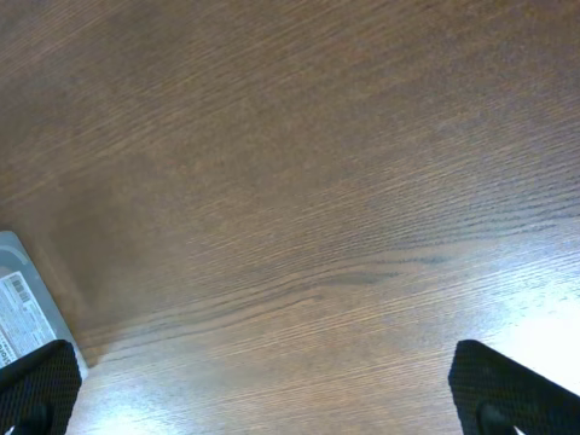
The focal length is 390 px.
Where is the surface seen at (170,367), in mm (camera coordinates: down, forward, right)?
(142, 362, -113)

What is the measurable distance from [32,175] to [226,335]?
232mm

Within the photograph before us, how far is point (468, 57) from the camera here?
0.894 ft

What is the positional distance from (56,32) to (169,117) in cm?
12.3

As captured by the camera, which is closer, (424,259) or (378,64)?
(378,64)

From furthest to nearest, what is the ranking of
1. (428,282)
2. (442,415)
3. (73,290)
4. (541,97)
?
(73,290)
(442,415)
(428,282)
(541,97)

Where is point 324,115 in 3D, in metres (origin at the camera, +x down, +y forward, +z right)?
(-0.076, 0.294, 0.025)

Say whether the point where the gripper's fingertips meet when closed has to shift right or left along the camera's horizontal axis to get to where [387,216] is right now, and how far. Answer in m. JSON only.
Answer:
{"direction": "right", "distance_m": 0.080}

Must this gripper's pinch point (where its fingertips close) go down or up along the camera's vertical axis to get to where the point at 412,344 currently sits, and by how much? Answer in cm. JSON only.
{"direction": "down", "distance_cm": 6.8}

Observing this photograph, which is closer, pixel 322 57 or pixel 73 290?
pixel 322 57

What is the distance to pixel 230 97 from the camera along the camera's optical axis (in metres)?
0.30

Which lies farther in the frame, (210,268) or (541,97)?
(210,268)

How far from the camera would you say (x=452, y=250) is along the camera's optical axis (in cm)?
30.1

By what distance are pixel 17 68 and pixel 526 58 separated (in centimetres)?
39.9

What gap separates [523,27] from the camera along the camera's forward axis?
0.26 m

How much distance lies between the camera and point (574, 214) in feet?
0.93

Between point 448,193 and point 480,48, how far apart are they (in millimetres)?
99

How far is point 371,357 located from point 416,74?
222 millimetres

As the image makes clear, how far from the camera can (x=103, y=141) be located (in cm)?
32.5

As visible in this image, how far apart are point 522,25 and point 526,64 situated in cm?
2.4

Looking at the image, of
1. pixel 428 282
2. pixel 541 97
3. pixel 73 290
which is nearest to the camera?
pixel 541 97

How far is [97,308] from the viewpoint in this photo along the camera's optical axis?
14.23 inches

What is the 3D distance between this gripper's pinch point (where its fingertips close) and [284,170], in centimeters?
22.4

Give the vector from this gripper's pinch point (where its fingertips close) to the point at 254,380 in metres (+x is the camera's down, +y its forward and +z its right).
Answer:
(0.112, 0.256, -0.025)

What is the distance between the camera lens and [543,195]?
28.4 centimetres

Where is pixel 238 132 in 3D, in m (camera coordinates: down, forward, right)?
(-0.067, 0.306, -0.041)

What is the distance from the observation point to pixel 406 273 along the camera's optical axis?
310 millimetres
